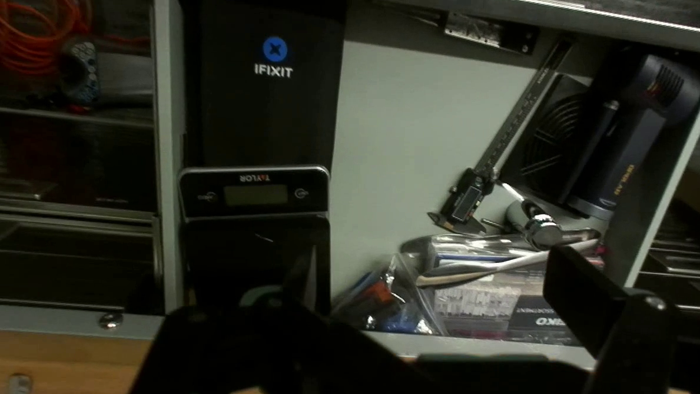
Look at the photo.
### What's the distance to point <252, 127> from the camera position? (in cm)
About 42.1 centimeters

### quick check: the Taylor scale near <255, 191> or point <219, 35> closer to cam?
Point <219, 35>

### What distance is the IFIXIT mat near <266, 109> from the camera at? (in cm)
About 41.6 centimeters

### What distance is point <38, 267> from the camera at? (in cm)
About 47.9 centimeters

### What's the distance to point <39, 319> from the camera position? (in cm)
About 40.6 centimeters

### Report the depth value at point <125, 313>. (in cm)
About 43.0 centimeters

